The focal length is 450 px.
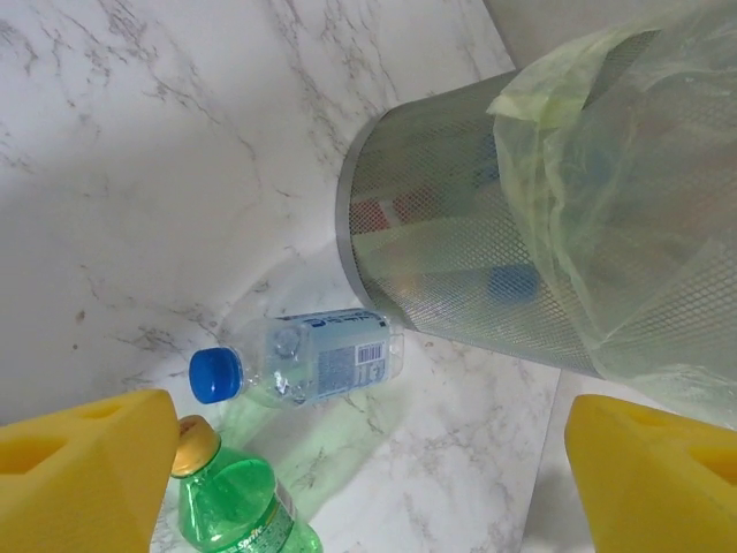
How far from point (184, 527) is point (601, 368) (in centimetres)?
26.1

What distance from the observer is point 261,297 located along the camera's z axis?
326 mm

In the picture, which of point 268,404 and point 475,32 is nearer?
point 268,404

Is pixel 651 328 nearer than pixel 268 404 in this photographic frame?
Yes

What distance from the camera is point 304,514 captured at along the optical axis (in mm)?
368

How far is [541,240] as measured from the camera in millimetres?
242

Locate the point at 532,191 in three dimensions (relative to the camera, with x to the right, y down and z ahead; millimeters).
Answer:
(89, -44, 242)

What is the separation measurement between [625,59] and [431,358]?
0.344 metres

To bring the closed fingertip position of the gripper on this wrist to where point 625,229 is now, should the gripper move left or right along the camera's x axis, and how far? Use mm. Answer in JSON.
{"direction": "right", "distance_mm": 121}

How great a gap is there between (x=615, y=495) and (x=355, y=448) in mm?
358

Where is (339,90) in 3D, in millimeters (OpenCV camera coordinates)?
(-23, -151, 369)

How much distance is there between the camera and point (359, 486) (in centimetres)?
41.8

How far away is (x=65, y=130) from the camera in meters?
0.230

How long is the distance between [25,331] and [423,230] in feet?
0.774

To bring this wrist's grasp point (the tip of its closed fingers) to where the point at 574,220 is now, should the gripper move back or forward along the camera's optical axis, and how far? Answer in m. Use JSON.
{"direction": "forward", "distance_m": 0.132}

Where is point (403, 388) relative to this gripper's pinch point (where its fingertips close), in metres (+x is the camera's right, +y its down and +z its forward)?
(0.036, 0.086, 0.364)

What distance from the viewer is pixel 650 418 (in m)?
0.081

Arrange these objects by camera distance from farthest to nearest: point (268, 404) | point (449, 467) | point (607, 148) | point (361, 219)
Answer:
point (449, 467) → point (361, 219) → point (268, 404) → point (607, 148)

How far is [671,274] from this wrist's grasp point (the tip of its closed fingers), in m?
0.175

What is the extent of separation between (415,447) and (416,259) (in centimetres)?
25.1

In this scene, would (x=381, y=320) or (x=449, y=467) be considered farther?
(x=449, y=467)

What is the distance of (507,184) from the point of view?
253mm

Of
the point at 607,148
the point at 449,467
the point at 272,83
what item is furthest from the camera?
the point at 449,467

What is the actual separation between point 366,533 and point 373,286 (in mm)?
246

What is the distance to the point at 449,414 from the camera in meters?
0.527

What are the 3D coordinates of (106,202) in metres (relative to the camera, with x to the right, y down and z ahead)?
(-0.144, -0.040, 0.247)

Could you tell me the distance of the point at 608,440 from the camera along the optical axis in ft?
0.261
